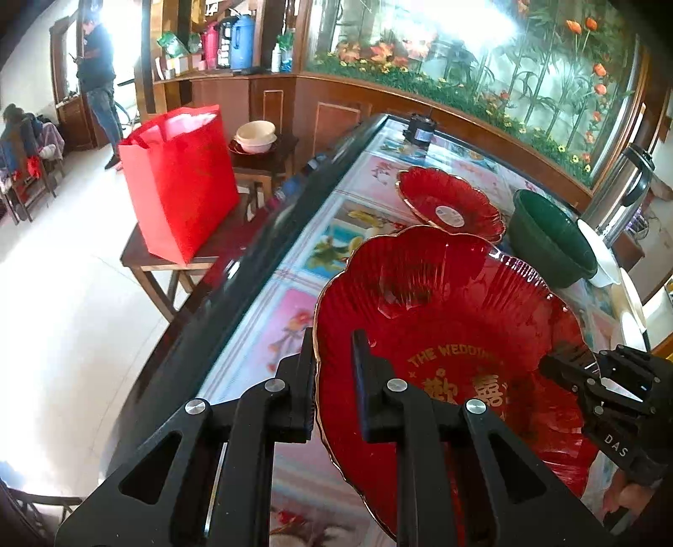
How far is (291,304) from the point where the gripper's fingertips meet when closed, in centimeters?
8.5

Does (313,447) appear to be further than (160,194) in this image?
No

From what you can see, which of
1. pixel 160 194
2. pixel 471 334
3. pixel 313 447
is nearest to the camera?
pixel 313 447

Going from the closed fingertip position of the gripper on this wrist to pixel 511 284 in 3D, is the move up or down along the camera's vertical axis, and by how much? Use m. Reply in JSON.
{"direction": "up", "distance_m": 0.028}

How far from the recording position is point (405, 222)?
0.296 meters

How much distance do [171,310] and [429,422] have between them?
89.9cm

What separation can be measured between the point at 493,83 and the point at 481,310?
132.5 cm

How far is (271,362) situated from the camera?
0.175 meters

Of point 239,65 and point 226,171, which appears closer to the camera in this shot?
point 226,171

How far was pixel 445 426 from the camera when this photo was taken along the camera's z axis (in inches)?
2.49

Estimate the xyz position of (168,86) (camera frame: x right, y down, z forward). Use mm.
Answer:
(-1118, -1282, 1141)

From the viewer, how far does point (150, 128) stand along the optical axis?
43.4cm

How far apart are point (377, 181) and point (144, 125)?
56.6 cm

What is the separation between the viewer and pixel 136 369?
75.3cm

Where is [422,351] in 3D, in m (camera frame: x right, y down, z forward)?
(0.061, 0.052, 0.164)

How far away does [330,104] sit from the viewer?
1.120 m

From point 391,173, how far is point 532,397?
1.127 feet

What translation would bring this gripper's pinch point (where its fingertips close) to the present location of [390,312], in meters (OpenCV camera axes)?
(0.038, -0.010, 0.036)

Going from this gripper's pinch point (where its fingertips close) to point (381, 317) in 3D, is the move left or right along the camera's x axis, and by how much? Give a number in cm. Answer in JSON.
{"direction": "right", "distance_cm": 3.1}

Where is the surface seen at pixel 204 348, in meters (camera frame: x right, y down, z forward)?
(-0.094, 0.054, 0.169)

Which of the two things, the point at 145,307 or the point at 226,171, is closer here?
the point at 226,171

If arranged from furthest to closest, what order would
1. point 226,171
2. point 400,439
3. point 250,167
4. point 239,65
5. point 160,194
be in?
point 239,65
point 250,167
point 226,171
point 160,194
point 400,439

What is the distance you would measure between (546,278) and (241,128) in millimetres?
1006

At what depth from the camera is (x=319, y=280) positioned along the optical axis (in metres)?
0.227

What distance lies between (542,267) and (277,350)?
0.333 metres

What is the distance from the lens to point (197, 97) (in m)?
1.082

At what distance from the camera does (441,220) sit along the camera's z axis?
30.8 centimetres
